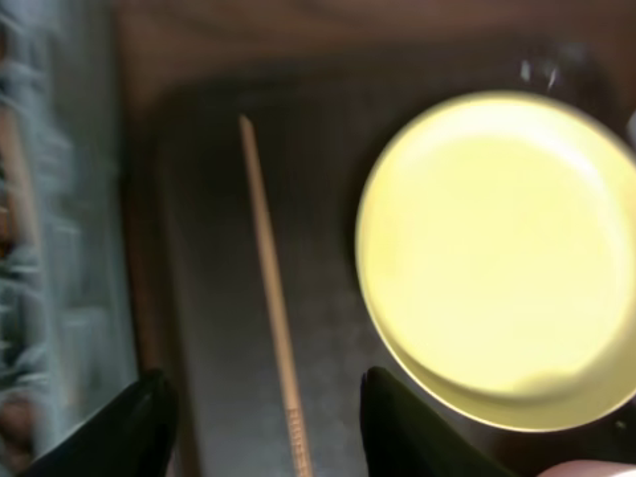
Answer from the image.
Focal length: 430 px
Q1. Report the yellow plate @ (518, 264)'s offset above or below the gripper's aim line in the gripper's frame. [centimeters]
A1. down: 5 cm

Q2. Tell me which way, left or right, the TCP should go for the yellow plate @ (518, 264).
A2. right

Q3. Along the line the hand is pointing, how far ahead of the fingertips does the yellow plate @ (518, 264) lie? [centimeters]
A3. approximately 15 cm

